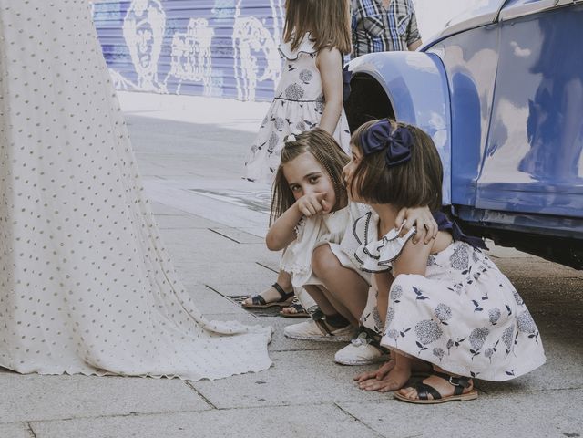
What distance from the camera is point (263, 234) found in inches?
260

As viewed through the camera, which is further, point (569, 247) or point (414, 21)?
point (414, 21)

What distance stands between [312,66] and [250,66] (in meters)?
17.6

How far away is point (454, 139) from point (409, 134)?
944 mm

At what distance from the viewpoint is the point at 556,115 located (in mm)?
3576

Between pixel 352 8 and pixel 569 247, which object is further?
pixel 352 8

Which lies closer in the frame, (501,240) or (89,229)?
(89,229)

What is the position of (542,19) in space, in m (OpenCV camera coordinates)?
(0.94, -0.74, 3.67)

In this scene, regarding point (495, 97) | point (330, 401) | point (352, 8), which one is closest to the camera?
point (330, 401)

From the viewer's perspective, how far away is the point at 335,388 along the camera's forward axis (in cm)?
335

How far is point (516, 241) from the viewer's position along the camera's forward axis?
422cm

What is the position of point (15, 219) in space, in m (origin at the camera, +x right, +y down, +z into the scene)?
(-0.91, 0.00, 3.25)

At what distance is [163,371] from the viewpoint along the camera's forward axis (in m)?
3.37

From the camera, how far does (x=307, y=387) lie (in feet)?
11.0

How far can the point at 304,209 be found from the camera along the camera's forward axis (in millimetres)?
3736

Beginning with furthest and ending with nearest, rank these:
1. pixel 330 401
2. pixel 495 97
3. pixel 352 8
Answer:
pixel 352 8
pixel 495 97
pixel 330 401

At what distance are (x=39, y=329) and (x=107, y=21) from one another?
25936 millimetres

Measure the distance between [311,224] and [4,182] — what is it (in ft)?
4.00

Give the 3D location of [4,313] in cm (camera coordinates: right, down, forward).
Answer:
(-97, 32, 332)

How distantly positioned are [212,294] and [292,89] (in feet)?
3.45

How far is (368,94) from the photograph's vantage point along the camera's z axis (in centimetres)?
525

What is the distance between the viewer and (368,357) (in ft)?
12.0

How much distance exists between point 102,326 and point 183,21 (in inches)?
862
